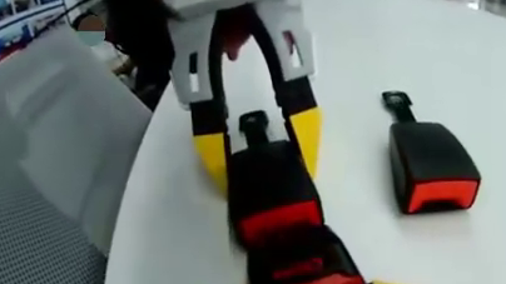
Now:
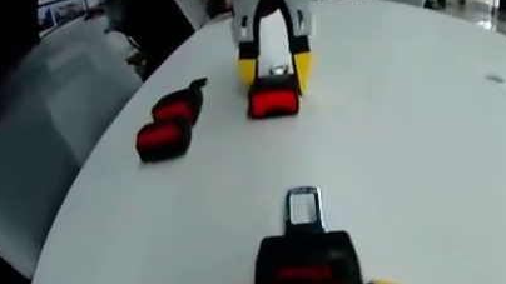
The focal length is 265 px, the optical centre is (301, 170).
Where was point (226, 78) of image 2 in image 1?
hidden
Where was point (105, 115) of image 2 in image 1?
[106, 180]
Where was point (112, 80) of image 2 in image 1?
[106, 118]
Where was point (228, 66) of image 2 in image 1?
hidden
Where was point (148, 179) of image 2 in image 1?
out of view
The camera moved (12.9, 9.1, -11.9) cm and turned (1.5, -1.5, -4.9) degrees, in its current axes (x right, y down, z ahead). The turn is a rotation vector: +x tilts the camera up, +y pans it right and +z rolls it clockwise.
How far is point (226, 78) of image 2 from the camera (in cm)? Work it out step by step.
Match in image 1: hidden, so can't triangulate
Estimated depth ≈ 38.3 cm
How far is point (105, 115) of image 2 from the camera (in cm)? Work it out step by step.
Match in image 1: (106, 180)
Lens distortion: too large to triangulate
Estimated depth ≈ 34.6 cm
